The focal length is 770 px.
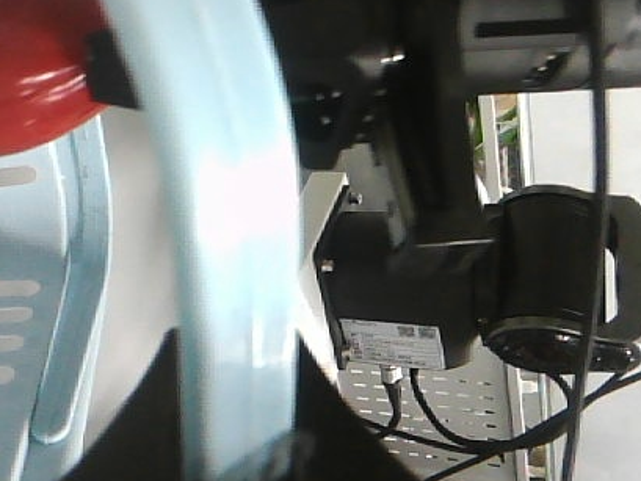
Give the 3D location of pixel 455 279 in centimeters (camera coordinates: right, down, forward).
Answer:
(7.5, 2.2, 45.1)

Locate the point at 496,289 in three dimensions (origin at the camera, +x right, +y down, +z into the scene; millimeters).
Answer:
(94, 26, 438)

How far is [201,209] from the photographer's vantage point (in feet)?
0.24

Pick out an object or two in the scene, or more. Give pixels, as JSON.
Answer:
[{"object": "blue band", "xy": [242, 477]}]

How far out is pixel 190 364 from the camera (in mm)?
81

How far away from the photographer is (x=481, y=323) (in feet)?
1.45

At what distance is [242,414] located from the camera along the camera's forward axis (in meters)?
0.08

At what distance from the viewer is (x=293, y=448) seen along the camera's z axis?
0.275 ft

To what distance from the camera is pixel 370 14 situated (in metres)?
0.18

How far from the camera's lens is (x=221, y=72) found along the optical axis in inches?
2.94

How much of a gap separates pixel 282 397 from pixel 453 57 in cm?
12.6

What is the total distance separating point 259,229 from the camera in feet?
0.25

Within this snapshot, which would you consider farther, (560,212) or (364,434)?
(560,212)

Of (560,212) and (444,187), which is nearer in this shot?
(444,187)

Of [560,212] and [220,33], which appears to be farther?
[560,212]

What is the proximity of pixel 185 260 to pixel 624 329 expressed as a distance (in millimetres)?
389
